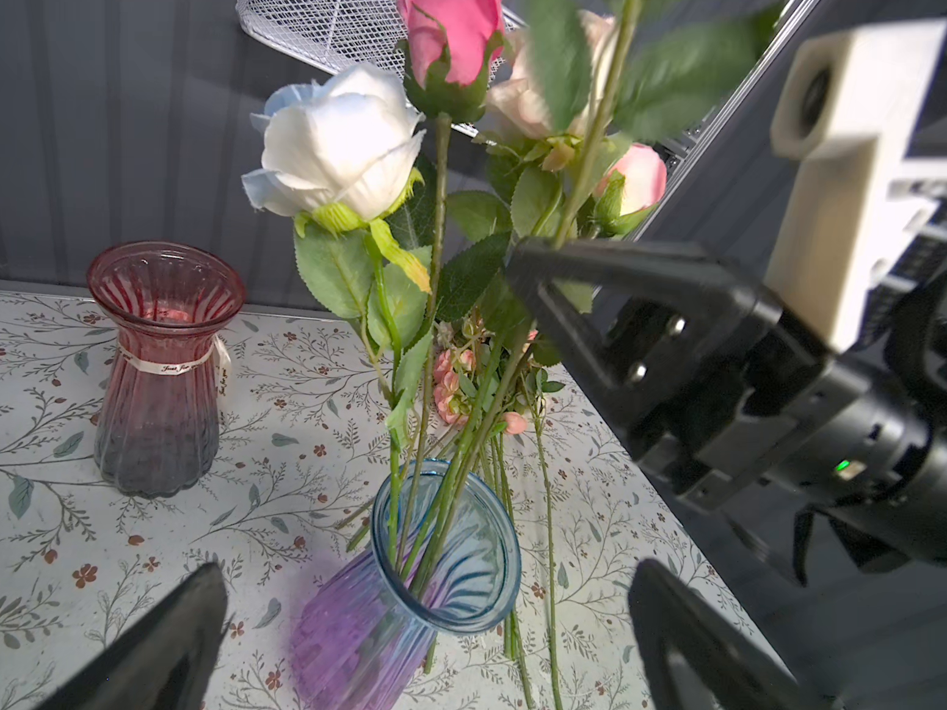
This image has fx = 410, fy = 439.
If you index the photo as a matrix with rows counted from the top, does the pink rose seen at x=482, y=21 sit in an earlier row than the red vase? yes
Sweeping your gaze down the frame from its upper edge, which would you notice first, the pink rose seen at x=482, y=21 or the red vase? the pink rose
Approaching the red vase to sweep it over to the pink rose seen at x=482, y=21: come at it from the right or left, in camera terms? left
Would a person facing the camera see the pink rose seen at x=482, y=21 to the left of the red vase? yes
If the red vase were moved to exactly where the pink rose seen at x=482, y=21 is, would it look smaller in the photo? no
